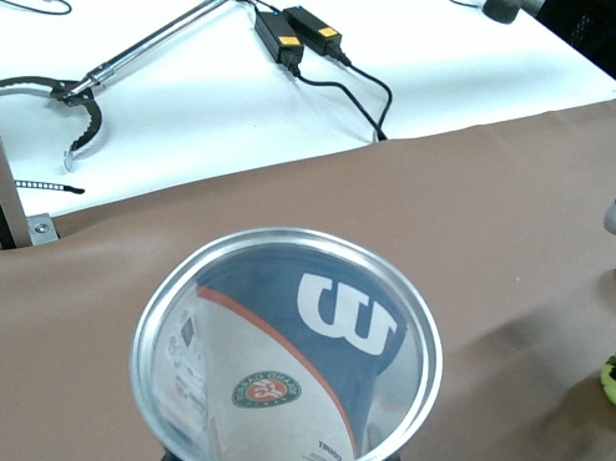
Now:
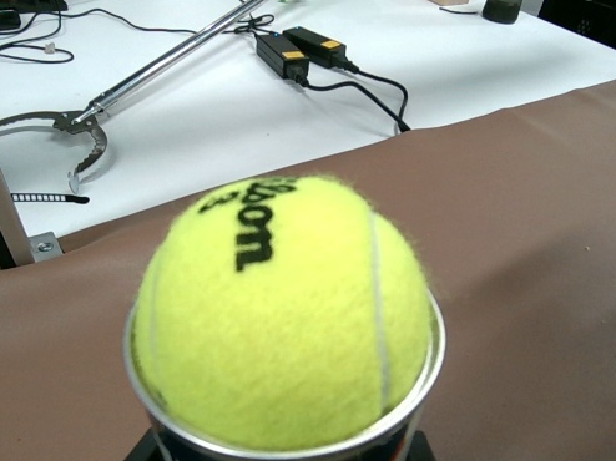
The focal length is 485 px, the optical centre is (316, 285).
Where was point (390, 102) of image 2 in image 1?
[374, 104]
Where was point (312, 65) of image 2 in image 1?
[307, 51]
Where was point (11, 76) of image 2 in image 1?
[8, 26]
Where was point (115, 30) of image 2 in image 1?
out of view
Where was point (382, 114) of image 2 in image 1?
[363, 118]
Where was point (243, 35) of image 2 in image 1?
[244, 4]
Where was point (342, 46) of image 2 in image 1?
[338, 36]
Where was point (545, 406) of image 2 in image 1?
[447, 418]
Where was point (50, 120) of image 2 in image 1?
[47, 87]
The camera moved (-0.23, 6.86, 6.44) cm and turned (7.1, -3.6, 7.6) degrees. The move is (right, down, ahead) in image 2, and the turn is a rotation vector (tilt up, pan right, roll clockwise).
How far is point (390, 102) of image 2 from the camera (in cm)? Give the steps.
Same point in image 1: (374, 104)
Lens distortion: small
Corrected for the turn = (374, 104) rotated by (-7.1, 3.6, -7.6) degrees = (382, 161)
Shift in y = 161 - 102 = 59 px
Pixels from centre = 161 - 285 = -124 px
Depth = (focal length · move down - pixels from centre · move ahead) / shift = (485 · 6.86 - (-124) · 6.44) / 59 = (3327.1 - (-798.56)) / 59 = 4125.66 / 59 = 69.9 cm
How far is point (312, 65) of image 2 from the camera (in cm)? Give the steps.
Same point in image 1: (307, 51)
Lens distortion: small
Corrected for the turn = (307, 51) rotated by (-7.1, 3.6, -7.6) degrees = (312, 122)
Shift in y = 122 - 65 = 57 px
Pixels from centre = 122 - 285 = -163 px
Depth = (focal length · move down - pixels from centre · move ahead) / shift = (485 · 6.86 - (-163) · 6.44) / 57 = (3327.1 - (-1049.72)) / 57 = 4376.82 / 57 = 76.8 cm
